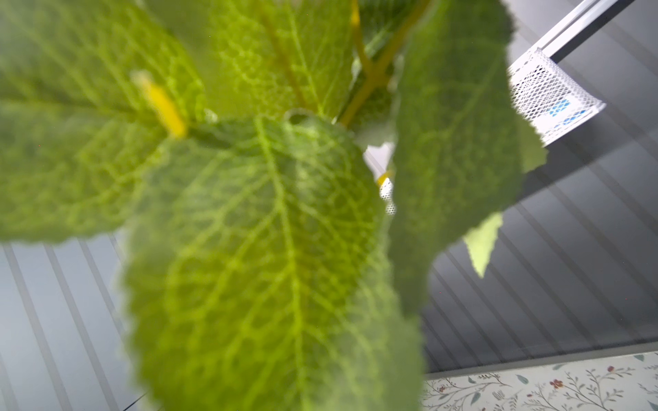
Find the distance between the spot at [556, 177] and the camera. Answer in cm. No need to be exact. 41cm.
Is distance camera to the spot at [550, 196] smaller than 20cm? No.
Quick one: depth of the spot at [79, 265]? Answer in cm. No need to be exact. 57cm.
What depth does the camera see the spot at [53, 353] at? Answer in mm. 478mm.
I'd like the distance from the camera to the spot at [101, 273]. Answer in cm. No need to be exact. 58cm.
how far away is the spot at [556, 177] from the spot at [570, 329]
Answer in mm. 289mm.
